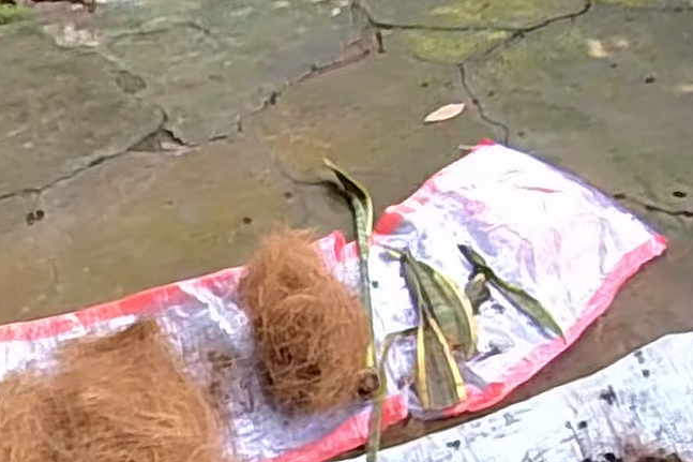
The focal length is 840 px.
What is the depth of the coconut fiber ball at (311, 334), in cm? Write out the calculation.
Edge pixels: (284, 230), (327, 411)
Physical span ≈ 19.4 cm
Span in pixels = √((327 − 284)² + (411 − 230)²) = 186 px
Distance = focal length × physical span ÷ span in pixels = 840 × 19.4 ÷ 186 = 87.6 cm
